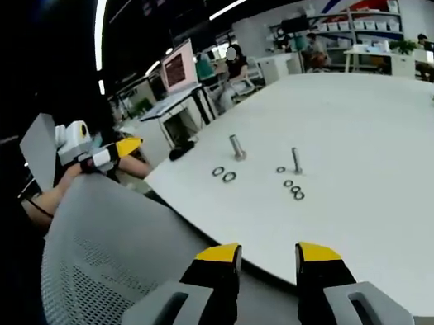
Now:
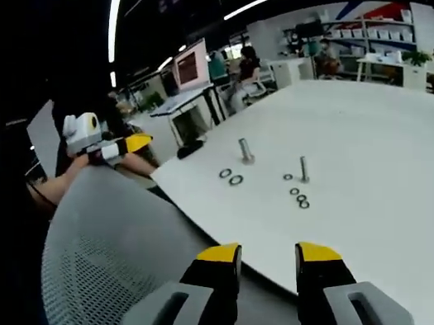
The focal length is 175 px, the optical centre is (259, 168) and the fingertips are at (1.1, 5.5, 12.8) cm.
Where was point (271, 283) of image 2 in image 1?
[271, 276]
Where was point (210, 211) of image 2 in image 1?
[205, 210]
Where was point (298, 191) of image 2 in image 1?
[292, 183]
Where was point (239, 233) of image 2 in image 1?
[235, 228]
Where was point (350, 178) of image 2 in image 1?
[343, 166]
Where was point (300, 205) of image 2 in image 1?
[294, 197]
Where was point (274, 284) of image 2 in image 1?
[274, 278]
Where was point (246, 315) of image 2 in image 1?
[247, 309]
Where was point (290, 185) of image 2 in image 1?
[283, 177]
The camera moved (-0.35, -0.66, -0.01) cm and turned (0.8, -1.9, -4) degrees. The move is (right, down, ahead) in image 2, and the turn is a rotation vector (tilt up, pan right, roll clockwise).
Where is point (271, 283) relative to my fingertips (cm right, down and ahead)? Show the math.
Match in image 1: (271, 276)
Lens distortion: too large to triangulate
Depth by eye ≈ 21.1 cm
Right of the camera ≈ 1.7 cm
Down from the camera ≈ 16.6 cm
From the fingertips = (right, down, depth) - fingertips = (1.7, 16.6, 21.1) - (1.1, 5.5, 12.8) = (0.6, 11.1, 8.3) cm
If I closed now, would that point be between the fingertips? no
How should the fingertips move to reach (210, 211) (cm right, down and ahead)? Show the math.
Match in image 1: (205, 210)
Lens distortion: small
Without the rotation = (205, 210) rotated by (-0.8, 1.9, 4) degrees = (208, 209)
Shift in x = 208 - 210 = -2 px, too small to triangulate
Depth by eye ≈ 35.5 cm
Right of the camera ≈ -10.5 cm
Down from the camera ≈ 9.3 cm
From the fingertips = (right, down, depth) - fingertips = (-10.5, 9.3, 35.5) - (1.1, 5.5, 12.8) = (-11.6, 3.8, 22.7) cm
If I closed now, would that point be between the fingertips? no
